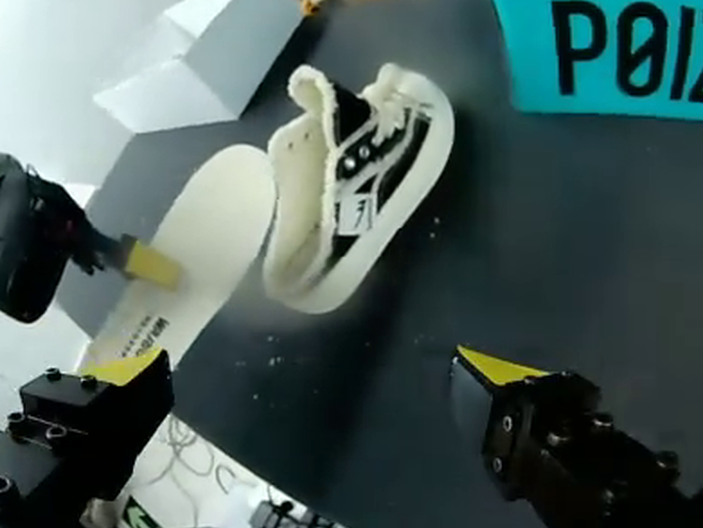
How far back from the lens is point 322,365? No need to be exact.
32 centimeters
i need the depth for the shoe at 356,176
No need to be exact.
29 centimeters
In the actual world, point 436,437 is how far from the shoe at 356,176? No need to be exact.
21 centimeters
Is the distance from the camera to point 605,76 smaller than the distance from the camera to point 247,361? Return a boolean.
true
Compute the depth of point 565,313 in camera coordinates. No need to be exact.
25 centimeters
